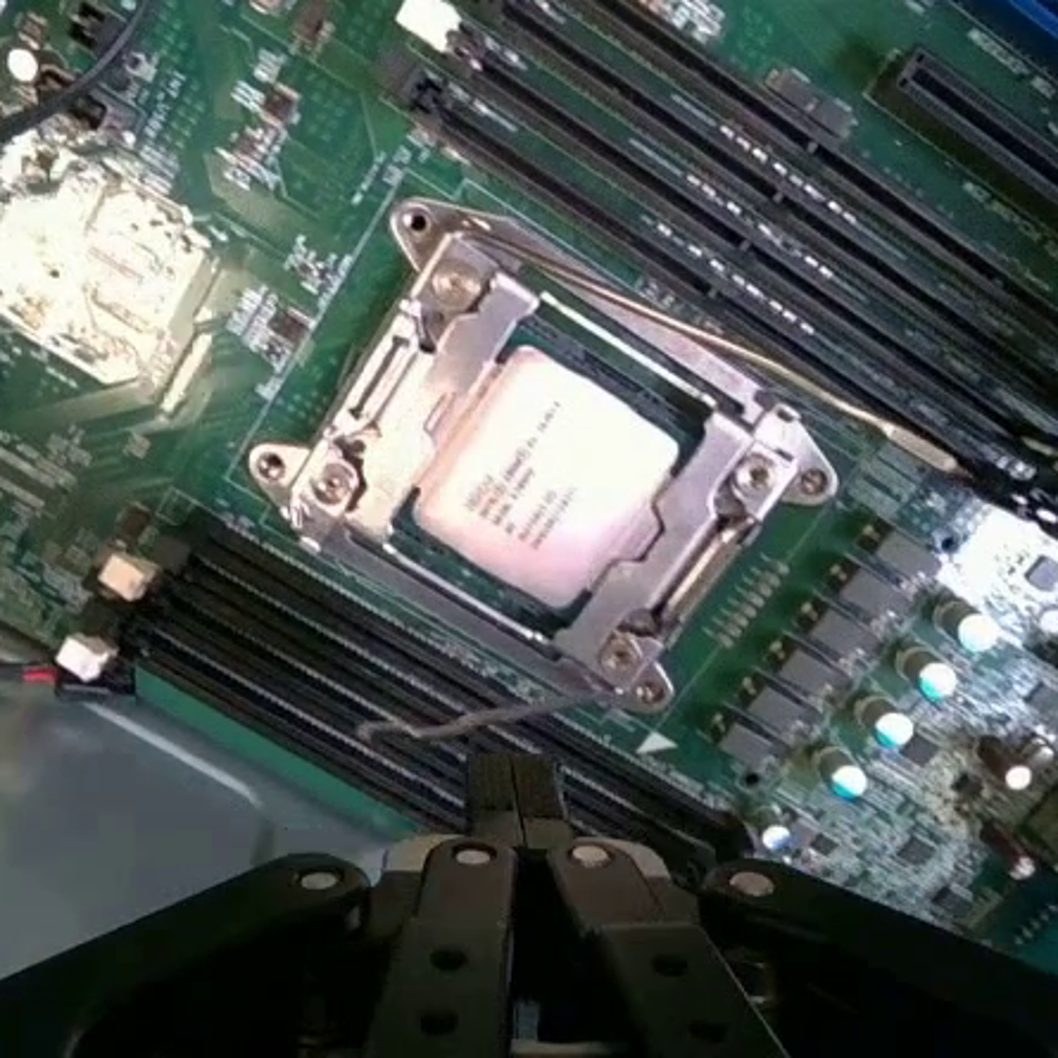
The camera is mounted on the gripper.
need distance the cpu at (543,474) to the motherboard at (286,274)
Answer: approx 6.3 centimetres
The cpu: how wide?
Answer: Around 4.4 centimetres across.
